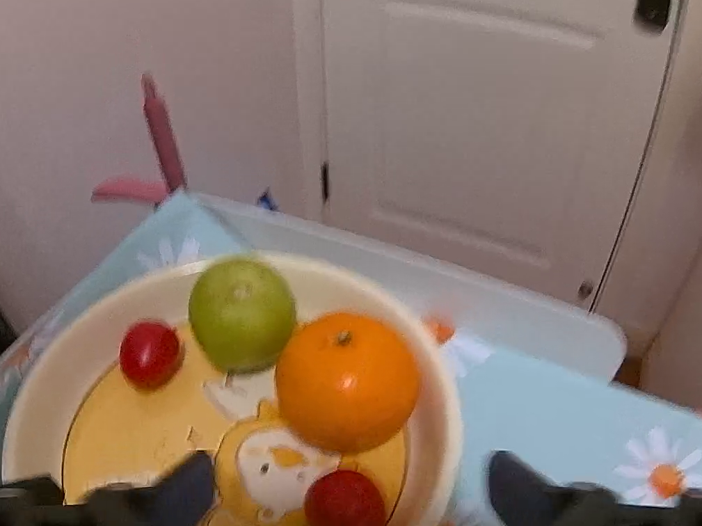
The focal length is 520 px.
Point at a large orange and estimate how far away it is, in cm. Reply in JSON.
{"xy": [346, 374], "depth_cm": 20.1}
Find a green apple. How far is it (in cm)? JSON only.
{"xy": [241, 305], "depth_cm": 23.0}
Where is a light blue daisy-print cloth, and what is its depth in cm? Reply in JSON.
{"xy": [577, 428], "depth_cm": 23.8}
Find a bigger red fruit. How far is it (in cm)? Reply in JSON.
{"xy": [346, 512], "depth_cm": 18.1}
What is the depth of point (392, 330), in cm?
21.9
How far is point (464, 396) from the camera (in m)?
0.26
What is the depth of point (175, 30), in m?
0.78
